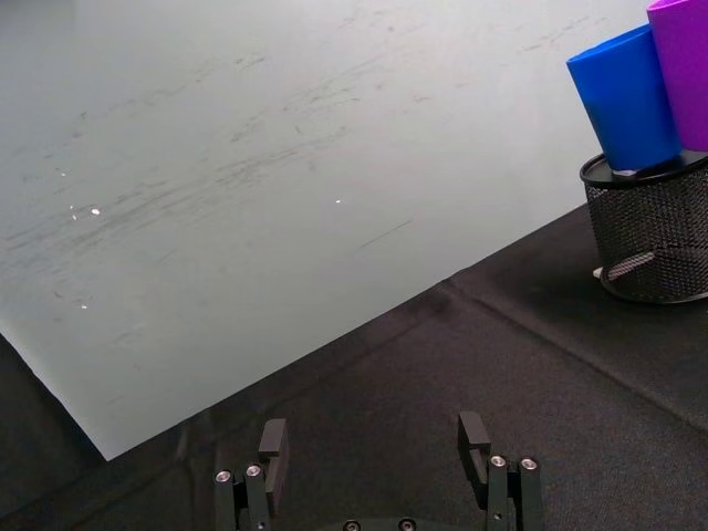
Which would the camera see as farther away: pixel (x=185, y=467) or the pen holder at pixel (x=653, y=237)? pixel (x=185, y=467)
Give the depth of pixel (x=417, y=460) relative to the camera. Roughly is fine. about 282 mm
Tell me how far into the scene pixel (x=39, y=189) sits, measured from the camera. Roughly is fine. about 568 mm
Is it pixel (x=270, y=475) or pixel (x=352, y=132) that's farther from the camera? pixel (x=352, y=132)
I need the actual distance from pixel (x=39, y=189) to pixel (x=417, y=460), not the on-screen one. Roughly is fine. about 583 mm
